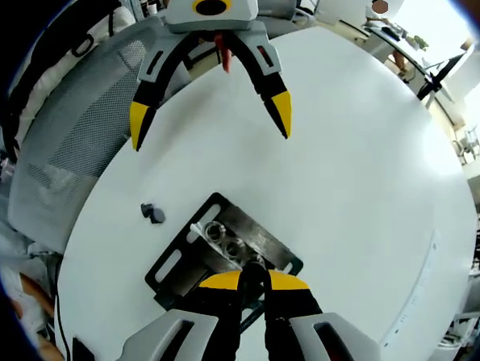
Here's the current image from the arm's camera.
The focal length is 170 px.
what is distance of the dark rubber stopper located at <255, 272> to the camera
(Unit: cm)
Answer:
That's 11.5 centimetres.
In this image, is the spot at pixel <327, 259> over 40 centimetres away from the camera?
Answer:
No
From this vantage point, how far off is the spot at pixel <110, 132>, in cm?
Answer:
It's 24.5 centimetres away.
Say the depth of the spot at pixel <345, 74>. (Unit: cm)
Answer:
Around 28.4 centimetres.
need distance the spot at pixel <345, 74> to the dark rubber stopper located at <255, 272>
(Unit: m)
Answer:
That's roughly 0.423 metres.
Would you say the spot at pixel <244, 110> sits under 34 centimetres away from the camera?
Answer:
Yes
